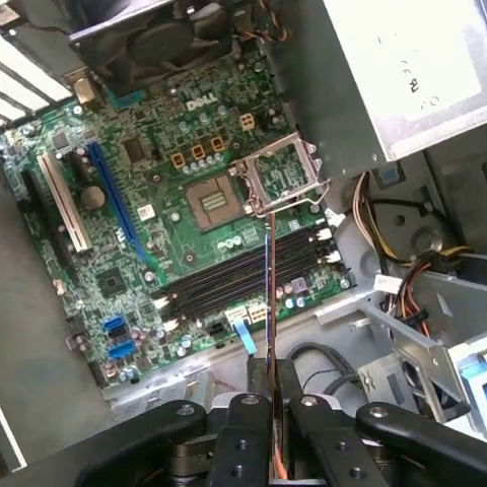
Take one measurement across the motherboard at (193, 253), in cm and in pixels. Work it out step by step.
True size: about 22.2 cm
Opposite edges: (136, 103), (227, 342)
Apparent size = sqrt((227 - 136)^2 + (342 - 103)^2) = 256 px
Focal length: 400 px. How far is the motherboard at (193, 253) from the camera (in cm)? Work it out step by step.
Distance from the camera = focal length * true size / apparent size = 400 * 22.2 / 256 = 34.7 cm
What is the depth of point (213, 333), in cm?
34.3
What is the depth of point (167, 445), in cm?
9.8
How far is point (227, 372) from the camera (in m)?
0.373
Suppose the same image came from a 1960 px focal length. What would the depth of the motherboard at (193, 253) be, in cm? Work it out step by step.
Distance from the camera = focal length * true size / apparent size = 1960 * 22.2 / 256 = 170.0 cm
